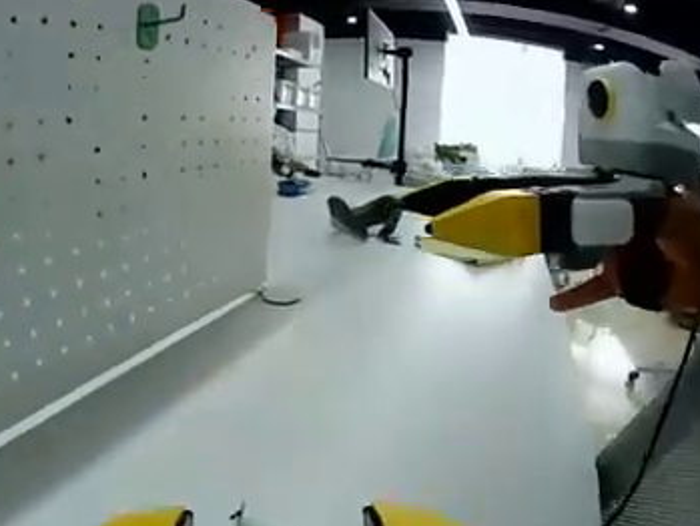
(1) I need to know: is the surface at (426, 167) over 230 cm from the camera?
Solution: Yes
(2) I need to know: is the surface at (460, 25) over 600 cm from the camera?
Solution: No
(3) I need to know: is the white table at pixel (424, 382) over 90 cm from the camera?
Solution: No
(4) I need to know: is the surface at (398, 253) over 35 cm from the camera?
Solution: Yes
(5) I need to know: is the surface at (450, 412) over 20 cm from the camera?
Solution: Yes
